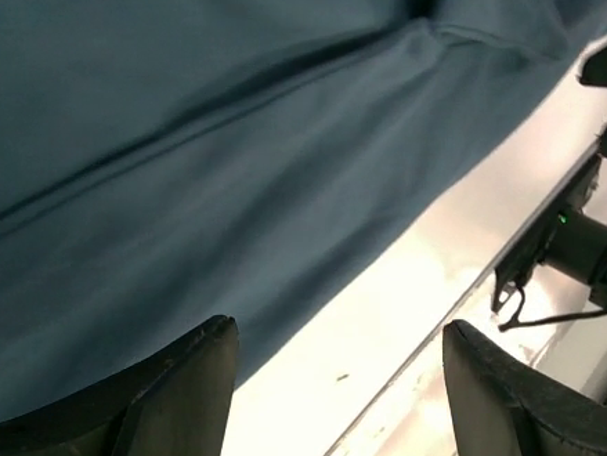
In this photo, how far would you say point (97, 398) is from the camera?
0.285 ft

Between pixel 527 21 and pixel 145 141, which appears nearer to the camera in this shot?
pixel 145 141

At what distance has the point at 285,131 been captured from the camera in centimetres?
16.9

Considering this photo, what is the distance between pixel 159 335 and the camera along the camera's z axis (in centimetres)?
16.9

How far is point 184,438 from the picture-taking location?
0.336 feet

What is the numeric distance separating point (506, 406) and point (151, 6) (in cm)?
11.5

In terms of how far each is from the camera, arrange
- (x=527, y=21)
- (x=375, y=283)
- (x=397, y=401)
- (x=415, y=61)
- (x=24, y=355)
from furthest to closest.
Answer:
1. (x=397, y=401)
2. (x=375, y=283)
3. (x=527, y=21)
4. (x=415, y=61)
5. (x=24, y=355)

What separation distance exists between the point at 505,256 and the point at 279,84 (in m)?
0.376

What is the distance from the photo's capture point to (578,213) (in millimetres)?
511

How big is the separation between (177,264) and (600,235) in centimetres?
45.1

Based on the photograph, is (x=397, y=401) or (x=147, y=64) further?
(x=397, y=401)

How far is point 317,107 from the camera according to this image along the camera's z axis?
0.172 metres

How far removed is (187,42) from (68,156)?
4.0cm

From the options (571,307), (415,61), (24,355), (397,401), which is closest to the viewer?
(24,355)

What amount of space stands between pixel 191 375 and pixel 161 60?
7.7 cm

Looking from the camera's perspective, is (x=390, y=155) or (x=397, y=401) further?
(x=397, y=401)

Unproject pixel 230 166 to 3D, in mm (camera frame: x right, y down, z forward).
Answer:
(-21, -18, 162)

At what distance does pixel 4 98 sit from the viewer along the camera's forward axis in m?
0.120

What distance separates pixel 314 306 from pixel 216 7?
0.386 feet

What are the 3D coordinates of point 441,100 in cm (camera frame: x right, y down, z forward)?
(5.7, -5.3, 22.1)

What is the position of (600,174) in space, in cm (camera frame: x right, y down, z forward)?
(33.6, -6.1, 58.1)

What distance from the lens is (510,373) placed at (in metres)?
0.091

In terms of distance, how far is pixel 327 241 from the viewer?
210mm
